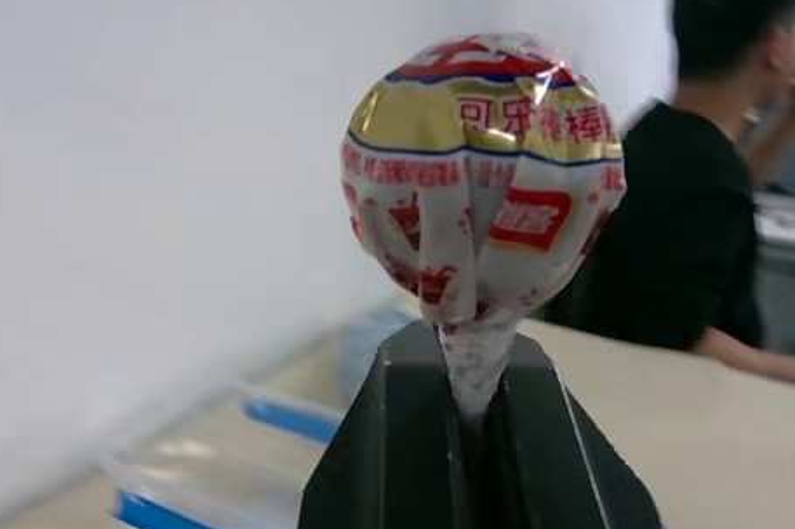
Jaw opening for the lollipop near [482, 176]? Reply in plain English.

Somewhere near 2.8 centimetres.

